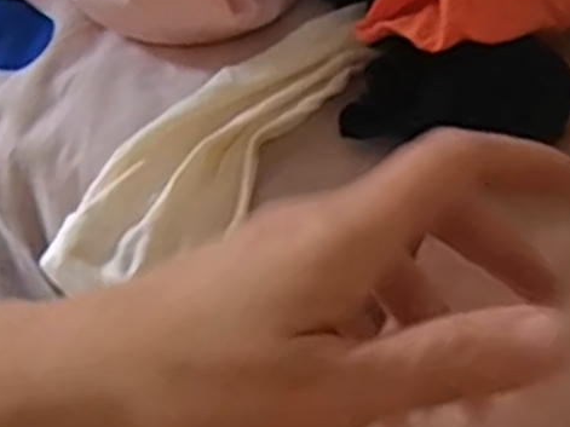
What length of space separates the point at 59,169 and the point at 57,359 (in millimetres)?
191

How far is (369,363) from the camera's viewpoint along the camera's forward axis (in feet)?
0.77

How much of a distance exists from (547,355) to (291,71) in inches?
8.06

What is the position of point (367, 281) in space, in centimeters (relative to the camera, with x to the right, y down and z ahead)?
(2.0, 1.7, 24.6)

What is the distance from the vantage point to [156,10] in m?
0.41

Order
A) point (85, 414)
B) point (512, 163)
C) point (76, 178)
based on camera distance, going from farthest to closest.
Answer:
point (76, 178) > point (512, 163) > point (85, 414)

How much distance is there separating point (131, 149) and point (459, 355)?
0.632 feet

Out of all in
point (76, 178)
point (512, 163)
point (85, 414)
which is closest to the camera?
point (85, 414)

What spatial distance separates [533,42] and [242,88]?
0.381 ft

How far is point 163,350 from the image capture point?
0.754ft

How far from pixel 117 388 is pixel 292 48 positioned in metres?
0.22

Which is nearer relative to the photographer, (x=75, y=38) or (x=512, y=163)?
(x=512, y=163)

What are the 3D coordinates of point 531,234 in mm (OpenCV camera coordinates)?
(94, 7, 386)

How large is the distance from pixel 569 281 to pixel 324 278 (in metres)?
0.17

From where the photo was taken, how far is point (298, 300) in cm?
23.6

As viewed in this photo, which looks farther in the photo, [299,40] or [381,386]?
[299,40]

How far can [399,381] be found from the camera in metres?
0.23

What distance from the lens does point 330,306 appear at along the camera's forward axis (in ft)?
0.79

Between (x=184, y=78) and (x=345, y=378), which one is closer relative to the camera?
(x=345, y=378)

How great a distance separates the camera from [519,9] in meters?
0.39

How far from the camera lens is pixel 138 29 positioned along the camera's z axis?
0.42 metres

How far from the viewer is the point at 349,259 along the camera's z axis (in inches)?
9.59

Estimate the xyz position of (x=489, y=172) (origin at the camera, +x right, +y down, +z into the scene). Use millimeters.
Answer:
(54, -11, 264)
